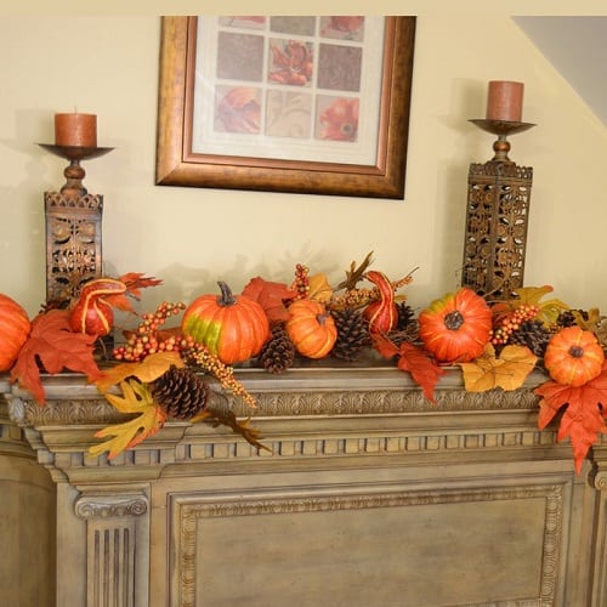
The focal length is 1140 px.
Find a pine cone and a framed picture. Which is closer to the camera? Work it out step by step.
Pine cone: at (180, 392), depth ~ 182.5 cm
Framed picture: at (287, 103), depth ~ 222.6 cm
Comparison: 182.5 < 222.6
Closer: pine cone
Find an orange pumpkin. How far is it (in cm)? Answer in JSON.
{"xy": [227, 324], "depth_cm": 188.7}
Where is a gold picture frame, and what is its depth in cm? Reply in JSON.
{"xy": [277, 162], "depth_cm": 223.0}
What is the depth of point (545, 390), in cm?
207.6
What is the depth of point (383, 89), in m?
2.27
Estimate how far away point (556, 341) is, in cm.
207.3
